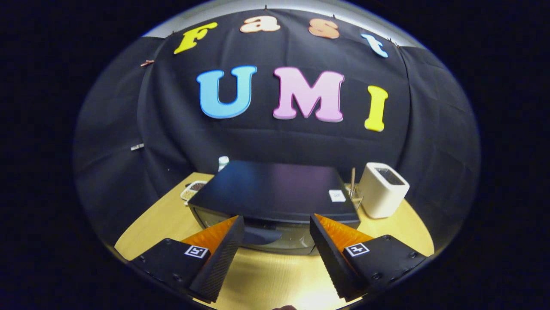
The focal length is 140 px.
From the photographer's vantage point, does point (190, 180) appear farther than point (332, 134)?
No

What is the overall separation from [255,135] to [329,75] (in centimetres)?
58.3

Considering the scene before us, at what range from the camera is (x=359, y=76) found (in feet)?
1.967

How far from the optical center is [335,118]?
0.715 meters

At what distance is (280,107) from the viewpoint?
69.4 cm

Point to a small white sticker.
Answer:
(337, 195)

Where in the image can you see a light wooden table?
(266, 279)

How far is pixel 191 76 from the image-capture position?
1.898ft

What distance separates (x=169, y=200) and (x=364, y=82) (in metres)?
1.237

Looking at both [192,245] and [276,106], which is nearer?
[192,245]

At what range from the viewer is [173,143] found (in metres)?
0.703

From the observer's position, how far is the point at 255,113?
2.310 feet

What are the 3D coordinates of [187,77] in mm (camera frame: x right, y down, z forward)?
(-559, -589, 577)

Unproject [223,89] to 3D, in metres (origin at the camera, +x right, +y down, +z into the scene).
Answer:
(-0.304, -0.448, 0.638)

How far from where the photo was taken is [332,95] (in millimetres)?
661

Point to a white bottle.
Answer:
(222, 162)

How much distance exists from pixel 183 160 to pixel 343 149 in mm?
1010

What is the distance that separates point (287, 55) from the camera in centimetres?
56.2

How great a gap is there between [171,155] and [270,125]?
66.8cm

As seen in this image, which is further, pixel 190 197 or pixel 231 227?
pixel 190 197
